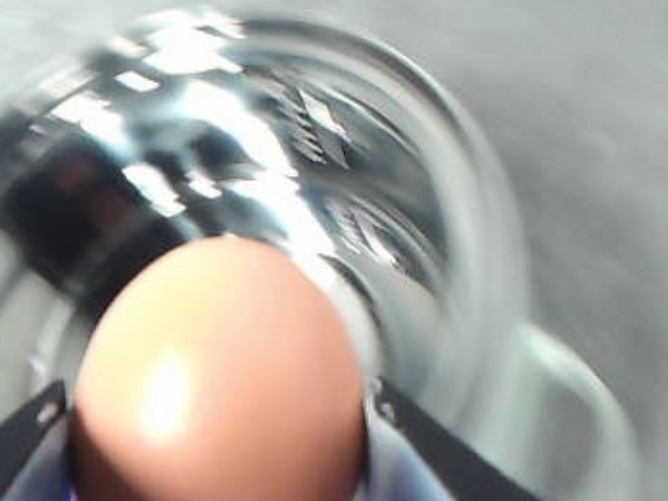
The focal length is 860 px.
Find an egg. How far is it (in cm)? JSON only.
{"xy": [217, 425], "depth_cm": 10.8}
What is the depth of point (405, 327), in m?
0.376
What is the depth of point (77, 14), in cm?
60.9
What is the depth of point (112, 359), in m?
0.118
